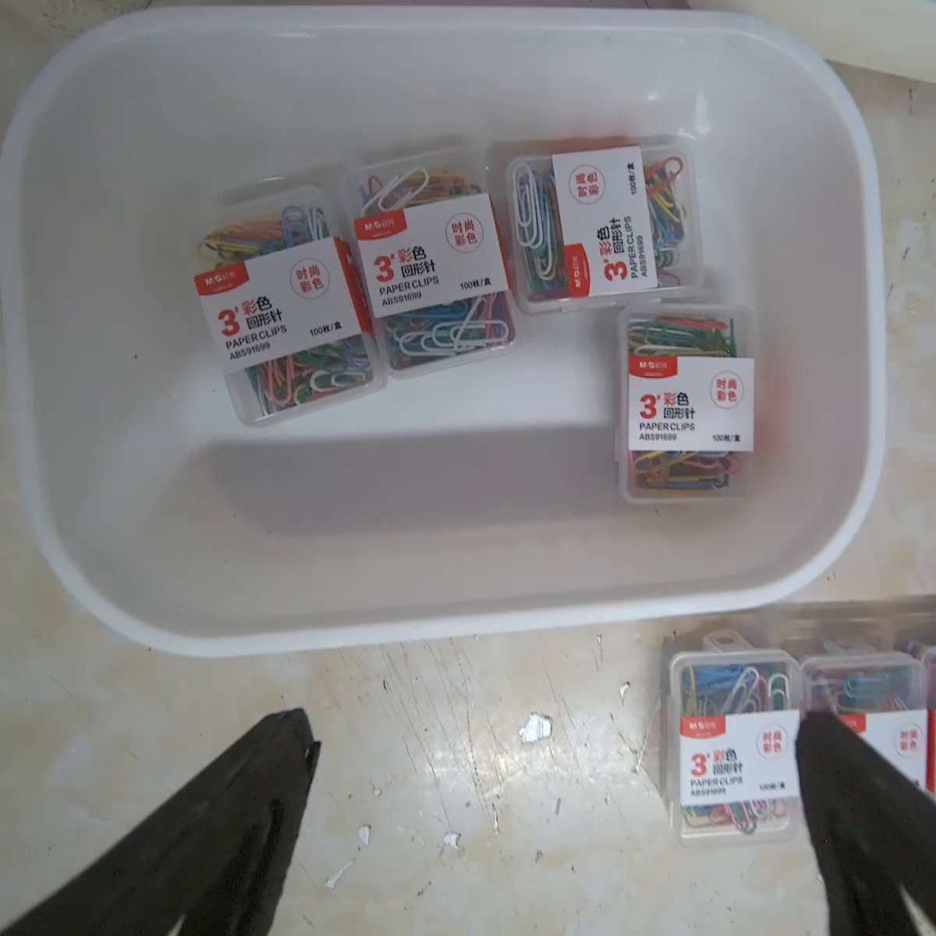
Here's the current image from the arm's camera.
Moving straight along its axis, the tool tip reaches the level of the white storage box located at x=30, y=340 after 7.2 centimetres.
Judging by the wrist camera, the tool tip reaches alignment with the white storage box located at x=30, y=340 by moving up.
Measured left/right from the fingertips, the white storage box located at x=30, y=340 sits 13.4 centimetres to the left.
